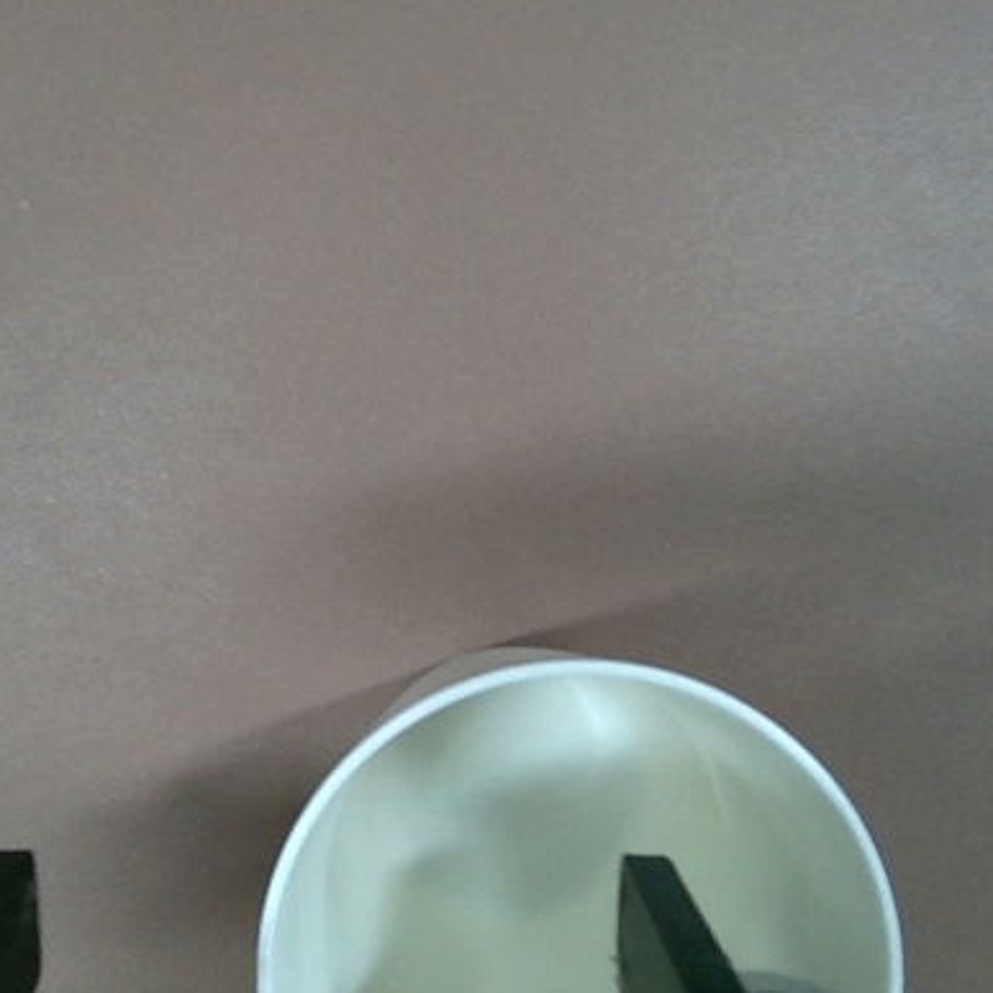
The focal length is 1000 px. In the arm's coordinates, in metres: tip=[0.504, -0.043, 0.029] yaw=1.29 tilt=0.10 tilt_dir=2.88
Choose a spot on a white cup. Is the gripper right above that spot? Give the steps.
White cup: pixel (437, 948)
Where the gripper would land: (328, 910)
Gap right in the picture ≈ 0.019 m
Gap up in the picture ≈ -0.015 m
Picture right, in the arm's axes = (cos(yaw), sin(yaw)) = (cos(1.29), sin(1.29)) = (0.277, 0.961)
Picture up, in the arm's axes = (-sin(yaw), cos(yaw)) = (-0.961, 0.277)
Move = gap right × picture right + gap up × picture up = 0.019 × (0.277, 0.961) + (-0.015) × (-0.961, 0.277) = (0.020, 0.014) m
New position = tip + move = (0.504, -0.043) + (0.020, 0.014) = (0.524, -0.029) m
Length of the move = √(0.020² + 0.014²) = 0.024 m
Lined up (within 0.02 m)? 0.024 ≥ 0.02, so no
